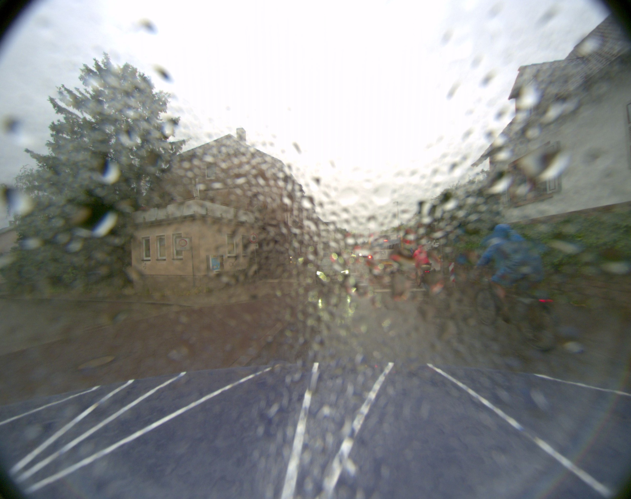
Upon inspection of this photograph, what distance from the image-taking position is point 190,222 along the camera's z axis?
37.6 feet

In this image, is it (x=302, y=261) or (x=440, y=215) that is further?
(x=302, y=261)

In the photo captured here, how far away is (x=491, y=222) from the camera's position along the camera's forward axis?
1138cm

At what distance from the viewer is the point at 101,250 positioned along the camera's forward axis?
1410 cm

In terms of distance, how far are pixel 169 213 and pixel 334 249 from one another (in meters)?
43.9

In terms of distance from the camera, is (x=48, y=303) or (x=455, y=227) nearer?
(x=455, y=227)

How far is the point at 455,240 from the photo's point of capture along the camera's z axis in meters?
12.1

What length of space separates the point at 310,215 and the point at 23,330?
23234 mm

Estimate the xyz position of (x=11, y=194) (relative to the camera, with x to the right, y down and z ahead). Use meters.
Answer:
(-30.95, -5.85, 22.49)

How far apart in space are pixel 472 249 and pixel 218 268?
12696 mm

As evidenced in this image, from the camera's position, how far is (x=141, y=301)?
11416 millimetres

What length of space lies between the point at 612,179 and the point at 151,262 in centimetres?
1953

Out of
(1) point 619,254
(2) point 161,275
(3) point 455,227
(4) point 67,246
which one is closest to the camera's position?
(1) point 619,254

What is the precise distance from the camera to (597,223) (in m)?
6.76

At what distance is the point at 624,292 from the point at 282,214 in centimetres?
1531

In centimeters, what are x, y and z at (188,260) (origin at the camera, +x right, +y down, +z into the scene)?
(-670, 44, 1158)

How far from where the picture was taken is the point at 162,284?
12.6 metres

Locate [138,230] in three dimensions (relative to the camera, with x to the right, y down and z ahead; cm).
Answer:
(-1086, -130, 1349)

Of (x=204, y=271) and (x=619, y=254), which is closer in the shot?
(x=619, y=254)

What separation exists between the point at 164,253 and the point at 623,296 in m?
16.7

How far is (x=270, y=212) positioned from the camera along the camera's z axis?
16566 mm

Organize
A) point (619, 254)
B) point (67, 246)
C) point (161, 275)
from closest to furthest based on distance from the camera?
point (619, 254)
point (161, 275)
point (67, 246)

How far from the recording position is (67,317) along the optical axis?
873 centimetres
